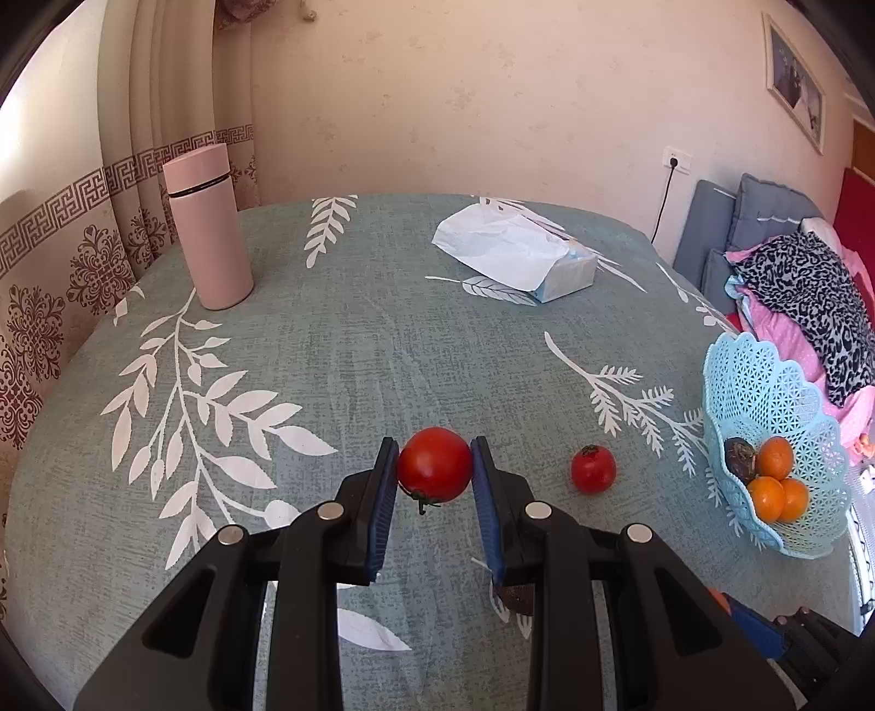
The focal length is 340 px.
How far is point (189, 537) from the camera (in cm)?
13.6
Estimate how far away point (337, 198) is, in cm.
43.1
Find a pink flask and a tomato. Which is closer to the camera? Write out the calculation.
Pink flask: pixel (198, 176), depth ≈ 20.0 cm
Tomato: pixel (436, 465), depth ≈ 11.4 cm
Compare the depths: 11.4 < 20.0
Answer: tomato
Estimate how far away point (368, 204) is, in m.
0.42
